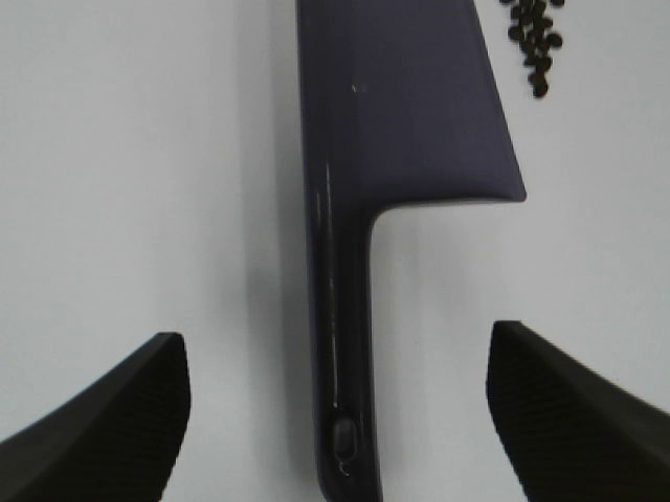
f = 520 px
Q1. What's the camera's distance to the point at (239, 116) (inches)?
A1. Approximately 9.2 inches.

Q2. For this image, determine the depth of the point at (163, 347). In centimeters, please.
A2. Estimated at 10.5 centimeters.

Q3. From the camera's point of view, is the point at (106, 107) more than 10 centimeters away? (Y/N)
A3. Y.

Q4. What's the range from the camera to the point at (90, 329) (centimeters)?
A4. I'd estimate 22.9 centimeters.

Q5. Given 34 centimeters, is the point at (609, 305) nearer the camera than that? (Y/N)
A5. Y.

